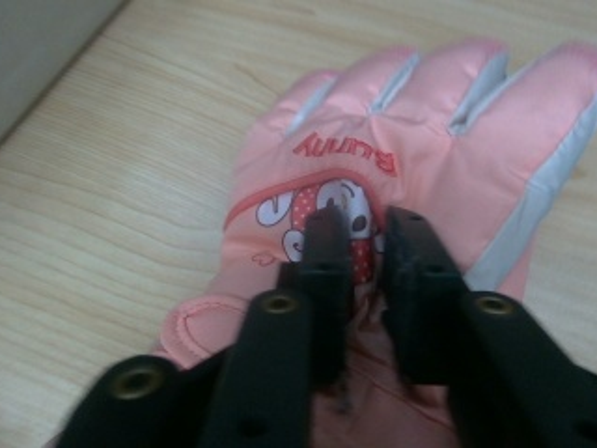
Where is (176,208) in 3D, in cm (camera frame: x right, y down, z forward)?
(-5.6, -0.7, 18.9)

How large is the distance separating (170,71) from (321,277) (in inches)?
7.51

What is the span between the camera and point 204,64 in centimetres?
22.8

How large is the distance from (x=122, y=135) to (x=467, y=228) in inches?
6.86

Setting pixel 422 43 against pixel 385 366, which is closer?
pixel 385 366

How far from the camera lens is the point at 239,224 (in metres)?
0.127

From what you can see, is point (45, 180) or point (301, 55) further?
point (301, 55)

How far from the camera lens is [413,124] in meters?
0.123

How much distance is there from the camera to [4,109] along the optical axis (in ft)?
0.657

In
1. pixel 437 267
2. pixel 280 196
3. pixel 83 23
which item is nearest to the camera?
pixel 437 267

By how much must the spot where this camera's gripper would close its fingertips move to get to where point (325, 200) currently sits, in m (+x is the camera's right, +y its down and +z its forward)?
(-0.007, -0.015, 0.006)

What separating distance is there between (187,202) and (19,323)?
3.23 inches

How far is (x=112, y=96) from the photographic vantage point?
0.721 ft

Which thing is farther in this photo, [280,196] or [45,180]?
[45,180]

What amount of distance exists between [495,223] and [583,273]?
102mm

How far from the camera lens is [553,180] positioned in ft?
0.342

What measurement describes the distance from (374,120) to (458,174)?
0.032 m

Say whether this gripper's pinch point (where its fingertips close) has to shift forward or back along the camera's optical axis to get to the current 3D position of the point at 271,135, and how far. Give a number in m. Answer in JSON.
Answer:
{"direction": "forward", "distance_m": 0.034}

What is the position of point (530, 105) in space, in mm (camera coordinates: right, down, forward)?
(66, -34, 112)

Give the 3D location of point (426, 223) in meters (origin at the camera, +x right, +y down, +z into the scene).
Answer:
(0.031, 0.000, 0.097)

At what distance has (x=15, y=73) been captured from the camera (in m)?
0.199

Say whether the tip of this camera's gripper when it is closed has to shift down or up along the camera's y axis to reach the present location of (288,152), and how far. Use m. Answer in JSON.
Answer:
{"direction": "up", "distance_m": 0.032}

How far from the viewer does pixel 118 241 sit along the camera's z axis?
183 millimetres

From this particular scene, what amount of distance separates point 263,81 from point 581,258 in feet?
0.587

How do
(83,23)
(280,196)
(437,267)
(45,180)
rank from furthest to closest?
(83,23)
(45,180)
(280,196)
(437,267)

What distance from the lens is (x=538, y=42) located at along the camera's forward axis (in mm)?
231

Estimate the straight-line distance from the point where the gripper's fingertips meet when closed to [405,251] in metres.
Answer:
0.026
